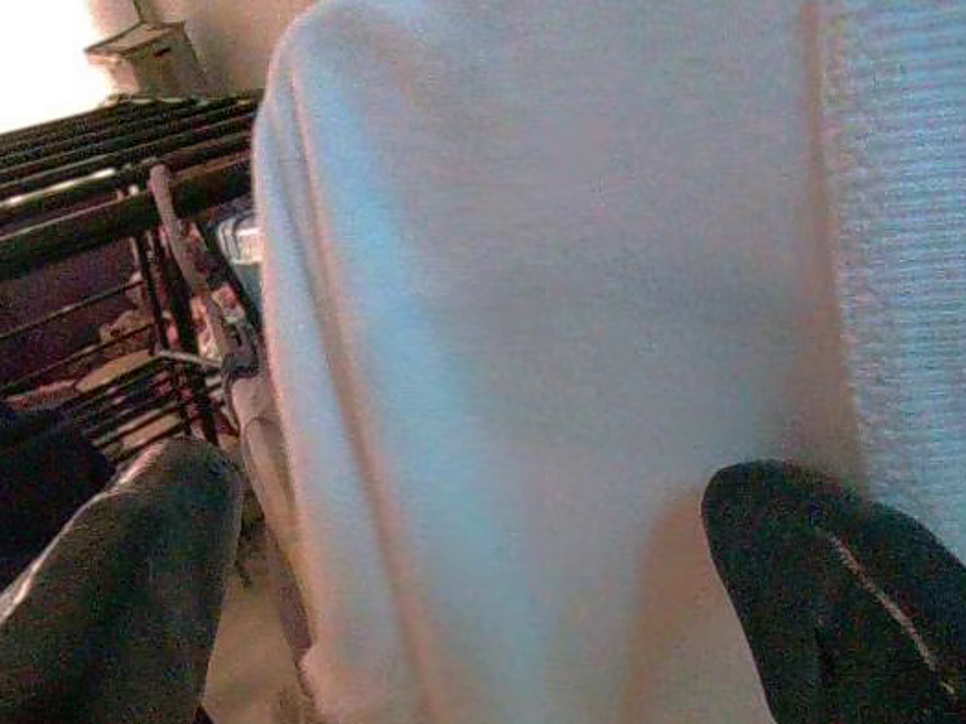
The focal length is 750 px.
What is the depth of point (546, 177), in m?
0.10
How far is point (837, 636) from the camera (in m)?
0.07
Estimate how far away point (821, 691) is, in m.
0.07
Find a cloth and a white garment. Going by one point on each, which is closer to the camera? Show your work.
Cloth: pixel (920, 74), depth ≈ 7.7 cm
White garment: pixel (548, 308), depth ≈ 11.0 cm
Comparison: 7.7 < 11.0
Closer: cloth
